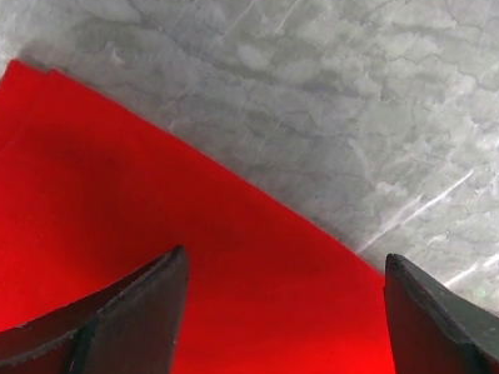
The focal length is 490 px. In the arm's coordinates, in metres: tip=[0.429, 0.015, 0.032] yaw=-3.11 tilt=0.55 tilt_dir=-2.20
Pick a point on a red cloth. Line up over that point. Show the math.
Red cloth: pixel (64, 192)
Going straight down, the gripper lands at: (269, 238)
Error right in the picture ≈ -0.058 m
Error up in the picture ≈ 0.025 m
Picture right, in the arm's axes = (cos(yaw), sin(yaw)) = (cos(-3.11), sin(-3.11)) = (-1.000, -0.032)
Picture up, in the arm's axes = (-sin(yaw), cos(yaw)) = (0.032, -1.000)
Move = error right × picture right + error up × picture up = -0.058 × (-1.000, -0.032) + 0.025 × (0.032, -1.000) = (0.059, -0.023) m
New position = tip + move = (0.429, 0.015) + (0.059, -0.023) = (0.488, -0.008) m
Length of the move = √(0.059² + (-0.023)²) = 0.063 m
Already lined up (within 0.02 m)? 0.063 ≥ 0.02, so no
